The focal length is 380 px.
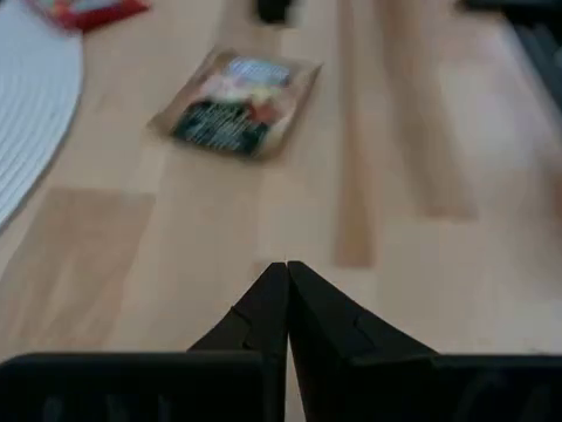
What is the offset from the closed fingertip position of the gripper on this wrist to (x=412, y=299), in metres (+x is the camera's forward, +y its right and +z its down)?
(0.034, 0.046, 0.013)

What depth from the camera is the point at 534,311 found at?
14.5 cm

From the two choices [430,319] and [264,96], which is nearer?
[430,319]

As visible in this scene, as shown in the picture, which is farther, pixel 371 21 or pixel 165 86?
pixel 371 21

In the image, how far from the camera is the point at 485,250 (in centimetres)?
16.0

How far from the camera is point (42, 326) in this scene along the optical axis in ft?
0.412

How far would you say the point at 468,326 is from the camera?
139 millimetres

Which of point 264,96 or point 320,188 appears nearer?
point 320,188

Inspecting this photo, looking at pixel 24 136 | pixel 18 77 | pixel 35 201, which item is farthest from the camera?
pixel 18 77

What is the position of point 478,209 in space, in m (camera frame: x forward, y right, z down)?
(0.173, 0.087, -0.001)

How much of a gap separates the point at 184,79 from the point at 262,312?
0.177 metres

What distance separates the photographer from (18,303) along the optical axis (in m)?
0.130

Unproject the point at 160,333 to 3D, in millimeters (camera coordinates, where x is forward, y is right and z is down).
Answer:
(128, -42, 42)

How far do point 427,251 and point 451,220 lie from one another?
0.021 meters

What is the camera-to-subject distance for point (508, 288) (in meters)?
0.150

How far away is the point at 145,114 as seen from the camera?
0.195m

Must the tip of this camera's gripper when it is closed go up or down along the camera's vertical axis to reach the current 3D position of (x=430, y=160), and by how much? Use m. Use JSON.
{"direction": "up", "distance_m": 0.045}

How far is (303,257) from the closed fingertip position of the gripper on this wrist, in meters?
0.042

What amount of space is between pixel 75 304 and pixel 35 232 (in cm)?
3.9

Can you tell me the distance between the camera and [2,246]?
14.2cm

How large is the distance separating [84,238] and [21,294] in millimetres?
30

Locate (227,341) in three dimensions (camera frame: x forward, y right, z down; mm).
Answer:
(62, -9, 22)

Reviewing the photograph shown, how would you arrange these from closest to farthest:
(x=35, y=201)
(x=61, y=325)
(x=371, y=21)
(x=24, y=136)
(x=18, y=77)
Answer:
(x=61, y=325) → (x=35, y=201) → (x=24, y=136) → (x=18, y=77) → (x=371, y=21)

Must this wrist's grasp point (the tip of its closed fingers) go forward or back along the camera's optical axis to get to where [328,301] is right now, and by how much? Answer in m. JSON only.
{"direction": "back", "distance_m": 0.031}

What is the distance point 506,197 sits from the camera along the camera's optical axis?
178 millimetres

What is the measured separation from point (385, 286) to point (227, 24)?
199 mm

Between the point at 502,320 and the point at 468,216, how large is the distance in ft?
0.154
